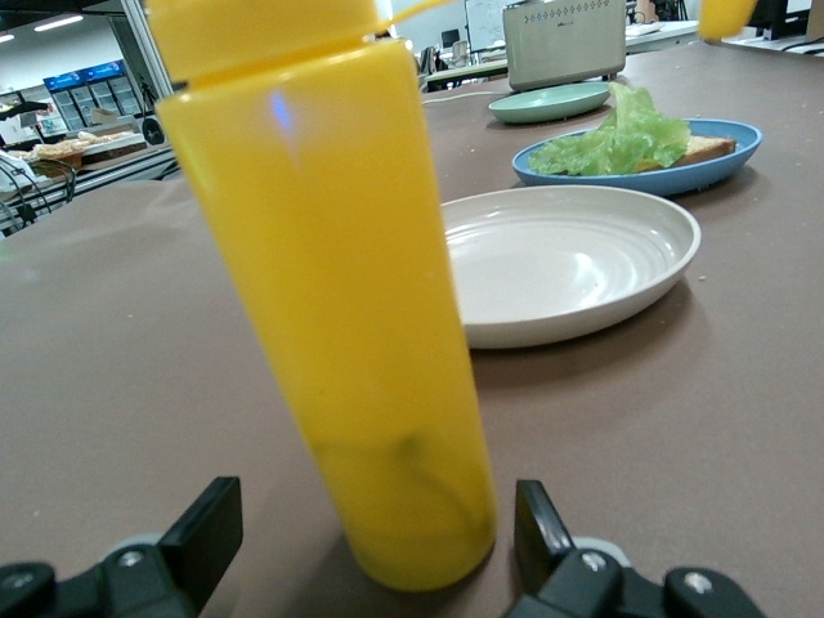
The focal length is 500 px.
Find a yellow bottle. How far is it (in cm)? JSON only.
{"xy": [296, 128], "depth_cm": 7.5}
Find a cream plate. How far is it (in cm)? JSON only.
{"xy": [556, 263], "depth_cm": 29.4}
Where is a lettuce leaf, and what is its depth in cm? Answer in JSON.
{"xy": [636, 140], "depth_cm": 38.3}
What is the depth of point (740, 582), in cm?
12.5
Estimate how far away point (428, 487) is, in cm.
11.9
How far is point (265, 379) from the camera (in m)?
0.26
